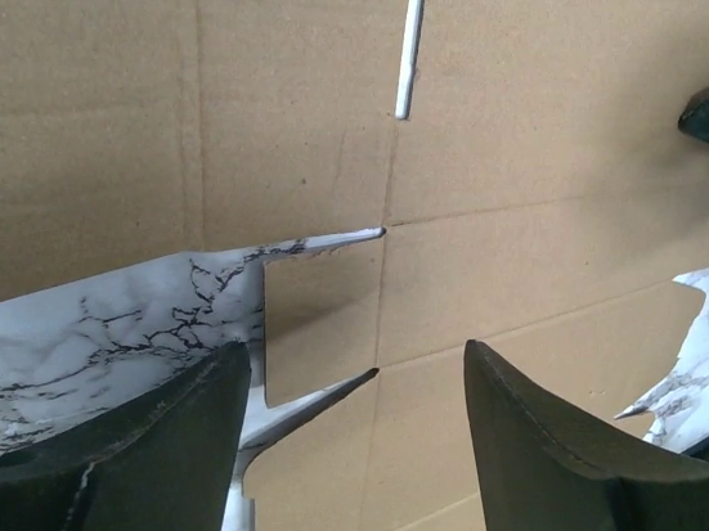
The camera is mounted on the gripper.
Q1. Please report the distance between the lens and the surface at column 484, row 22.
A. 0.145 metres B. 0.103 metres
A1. A

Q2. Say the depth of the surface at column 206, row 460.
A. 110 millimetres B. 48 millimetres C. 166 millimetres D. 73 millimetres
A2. A

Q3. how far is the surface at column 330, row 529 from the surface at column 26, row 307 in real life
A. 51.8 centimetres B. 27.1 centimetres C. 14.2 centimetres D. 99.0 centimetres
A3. C

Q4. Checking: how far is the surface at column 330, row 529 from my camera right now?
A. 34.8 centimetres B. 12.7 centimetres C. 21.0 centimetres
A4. C

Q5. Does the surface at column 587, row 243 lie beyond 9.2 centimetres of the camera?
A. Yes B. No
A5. A

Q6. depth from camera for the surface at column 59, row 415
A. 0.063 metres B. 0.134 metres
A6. B

